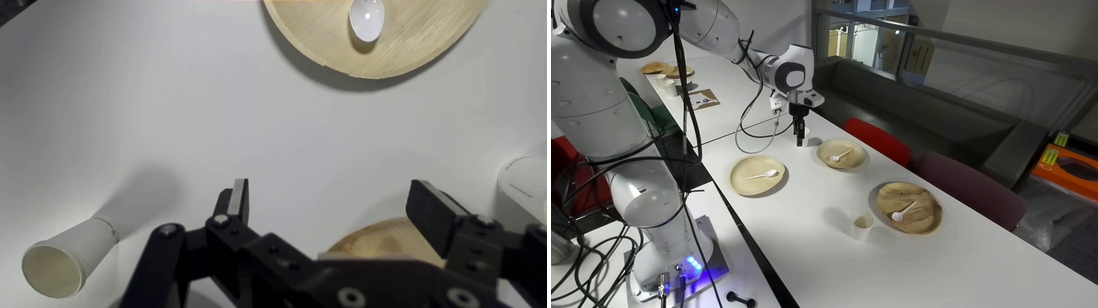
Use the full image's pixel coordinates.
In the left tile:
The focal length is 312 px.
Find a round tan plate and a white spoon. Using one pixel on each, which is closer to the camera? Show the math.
Round tan plate: at (384, 236), depth ≈ 42.6 cm
White spoon: at (367, 21), depth ≈ 34.9 cm
Comparison: 34.9 < 42.6
Closer: white spoon
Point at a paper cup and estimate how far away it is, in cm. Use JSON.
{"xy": [91, 244], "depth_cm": 41.1}
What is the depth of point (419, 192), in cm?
15.5
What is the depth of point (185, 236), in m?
0.10
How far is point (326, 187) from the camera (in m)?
0.42
